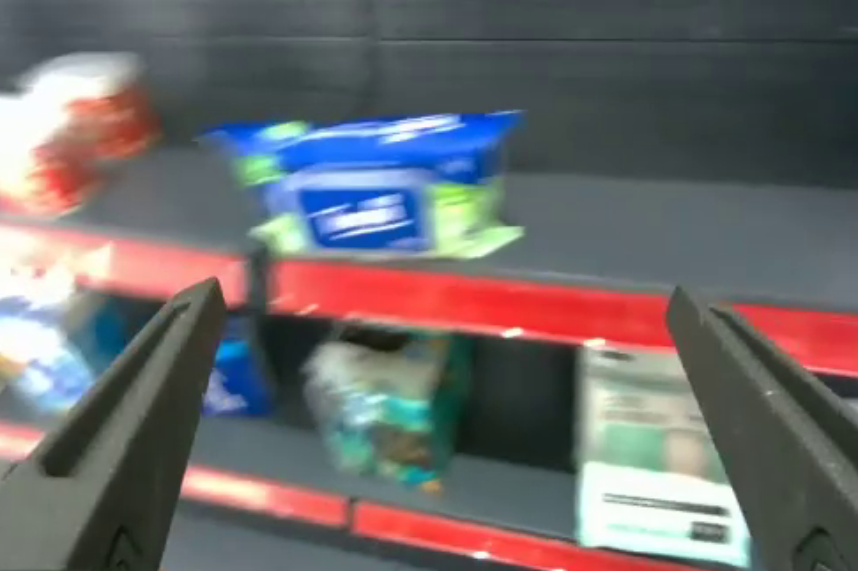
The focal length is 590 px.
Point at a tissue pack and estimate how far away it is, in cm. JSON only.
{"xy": [374, 186], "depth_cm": 38.9}
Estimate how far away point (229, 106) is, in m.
0.64
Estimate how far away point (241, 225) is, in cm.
47.3
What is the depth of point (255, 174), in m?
0.40
